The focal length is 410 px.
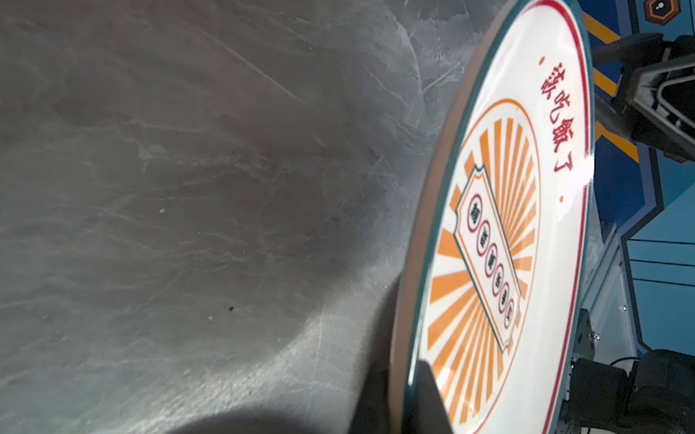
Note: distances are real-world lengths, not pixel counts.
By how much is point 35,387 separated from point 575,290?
236 millimetres

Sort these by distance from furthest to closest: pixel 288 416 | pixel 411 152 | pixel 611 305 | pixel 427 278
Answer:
1. pixel 611 305
2. pixel 411 152
3. pixel 288 416
4. pixel 427 278

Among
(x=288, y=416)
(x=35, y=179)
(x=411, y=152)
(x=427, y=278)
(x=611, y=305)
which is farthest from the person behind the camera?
(x=611, y=305)

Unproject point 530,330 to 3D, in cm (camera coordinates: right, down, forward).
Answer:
(9.0, 5.1, 20.1)

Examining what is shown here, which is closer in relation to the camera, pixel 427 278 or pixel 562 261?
pixel 427 278

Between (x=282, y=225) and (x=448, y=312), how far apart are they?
127mm

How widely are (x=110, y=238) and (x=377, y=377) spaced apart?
0.138 metres

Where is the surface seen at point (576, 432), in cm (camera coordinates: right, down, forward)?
(27.0, 23.3, 49.0)

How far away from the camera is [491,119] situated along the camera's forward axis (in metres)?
0.130

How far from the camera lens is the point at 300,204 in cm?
23.9

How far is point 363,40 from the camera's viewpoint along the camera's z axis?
0.265m

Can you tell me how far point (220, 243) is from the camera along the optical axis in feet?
0.691

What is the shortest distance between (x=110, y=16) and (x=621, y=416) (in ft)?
1.726

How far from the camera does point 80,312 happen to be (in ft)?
0.581

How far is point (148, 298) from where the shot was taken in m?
0.192

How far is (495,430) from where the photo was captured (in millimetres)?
173

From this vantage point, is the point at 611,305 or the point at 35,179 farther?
the point at 611,305

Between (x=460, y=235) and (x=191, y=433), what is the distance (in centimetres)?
15.4

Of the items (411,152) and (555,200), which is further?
(411,152)

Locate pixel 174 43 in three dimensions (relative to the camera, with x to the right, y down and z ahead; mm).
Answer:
(-77, -74, 190)

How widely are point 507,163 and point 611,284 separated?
0.632 meters

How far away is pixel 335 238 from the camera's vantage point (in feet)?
0.843

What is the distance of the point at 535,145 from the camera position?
171 millimetres
